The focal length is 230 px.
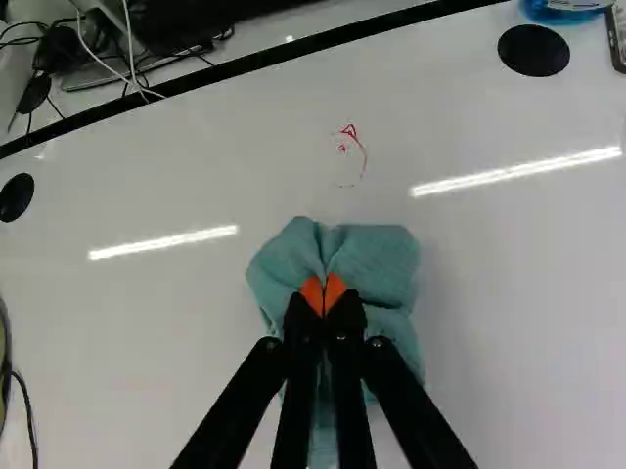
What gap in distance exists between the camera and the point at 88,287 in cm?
31.8

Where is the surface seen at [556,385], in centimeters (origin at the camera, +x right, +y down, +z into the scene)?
(22.5, 13.6, 21.6)

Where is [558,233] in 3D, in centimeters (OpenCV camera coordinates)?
(25.4, -1.2, 24.5)

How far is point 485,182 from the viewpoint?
26.9 centimetres

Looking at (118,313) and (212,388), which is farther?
(118,313)

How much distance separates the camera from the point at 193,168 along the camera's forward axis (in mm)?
335

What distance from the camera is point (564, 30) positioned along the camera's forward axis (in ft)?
0.967

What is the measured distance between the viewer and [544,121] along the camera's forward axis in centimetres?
27.4

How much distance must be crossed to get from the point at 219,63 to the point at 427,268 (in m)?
0.433

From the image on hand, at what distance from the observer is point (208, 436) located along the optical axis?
8.4cm

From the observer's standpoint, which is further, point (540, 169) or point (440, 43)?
point (440, 43)

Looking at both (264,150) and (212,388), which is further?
(264,150)

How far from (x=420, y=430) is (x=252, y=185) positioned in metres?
0.301

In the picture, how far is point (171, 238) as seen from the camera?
315 millimetres

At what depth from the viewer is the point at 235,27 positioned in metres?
0.377

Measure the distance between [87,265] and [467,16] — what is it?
0.648 m

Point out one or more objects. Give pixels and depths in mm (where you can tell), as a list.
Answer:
- green towel (377, 257)
- red scrawl (350, 132): 310 mm

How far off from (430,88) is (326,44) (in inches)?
6.99
